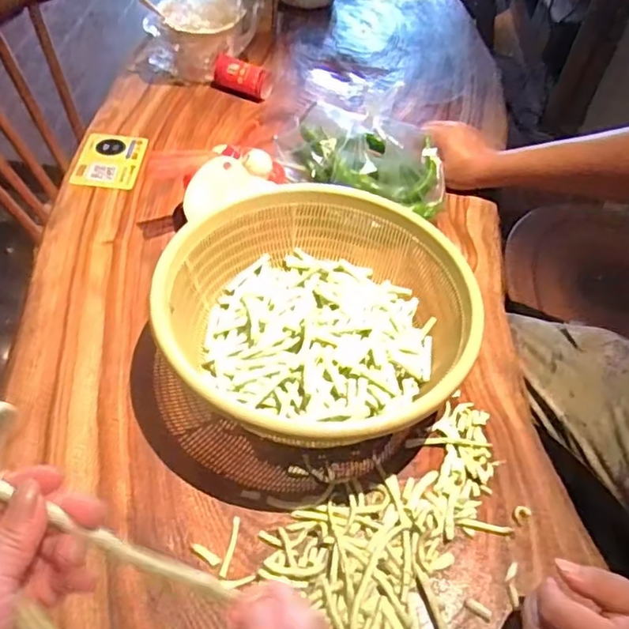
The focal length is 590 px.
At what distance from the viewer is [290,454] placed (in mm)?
590

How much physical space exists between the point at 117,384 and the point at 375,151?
1.404 ft

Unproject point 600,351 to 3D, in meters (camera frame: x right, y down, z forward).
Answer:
(0.419, 0.054, 0.858)

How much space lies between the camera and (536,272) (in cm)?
120.6

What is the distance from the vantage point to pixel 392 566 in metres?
0.514

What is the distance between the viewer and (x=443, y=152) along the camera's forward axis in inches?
34.27

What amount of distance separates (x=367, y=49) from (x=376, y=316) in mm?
771

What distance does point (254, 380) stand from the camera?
0.591m

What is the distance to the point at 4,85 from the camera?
3.513 feet

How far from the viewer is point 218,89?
3.402 feet

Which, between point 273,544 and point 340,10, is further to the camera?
point 340,10

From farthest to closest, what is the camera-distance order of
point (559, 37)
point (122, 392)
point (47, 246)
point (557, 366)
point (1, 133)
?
point (559, 37)
point (1, 133)
point (557, 366)
point (47, 246)
point (122, 392)

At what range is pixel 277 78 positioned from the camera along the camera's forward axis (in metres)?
1.077

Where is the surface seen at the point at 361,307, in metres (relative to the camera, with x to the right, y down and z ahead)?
(0.053, -0.008, 0.665)

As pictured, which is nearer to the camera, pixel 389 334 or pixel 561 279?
pixel 389 334

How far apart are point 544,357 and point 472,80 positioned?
1.892ft

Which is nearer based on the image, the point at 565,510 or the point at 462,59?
the point at 565,510

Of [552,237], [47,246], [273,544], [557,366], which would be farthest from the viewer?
[552,237]

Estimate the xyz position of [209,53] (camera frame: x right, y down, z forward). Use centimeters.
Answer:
(-18.0, -45.0, 100.8)

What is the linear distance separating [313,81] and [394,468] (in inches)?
30.61

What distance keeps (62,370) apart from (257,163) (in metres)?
0.348

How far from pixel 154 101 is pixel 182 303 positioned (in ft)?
1.714

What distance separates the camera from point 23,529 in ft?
0.878
